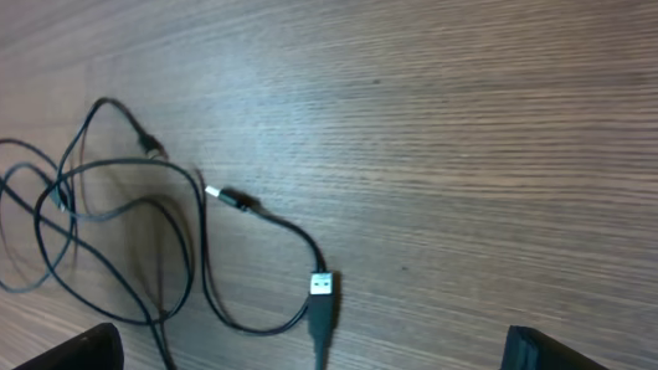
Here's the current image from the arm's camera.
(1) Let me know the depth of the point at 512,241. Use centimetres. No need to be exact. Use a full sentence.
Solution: From the viewpoint of this photo, the point at 512,241 is 19 centimetres away.
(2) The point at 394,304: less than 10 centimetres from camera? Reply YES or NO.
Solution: NO
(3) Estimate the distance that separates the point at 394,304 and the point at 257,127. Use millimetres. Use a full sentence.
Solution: The direct distance between the point at 394,304 and the point at 257,127 works out to 137 millimetres.
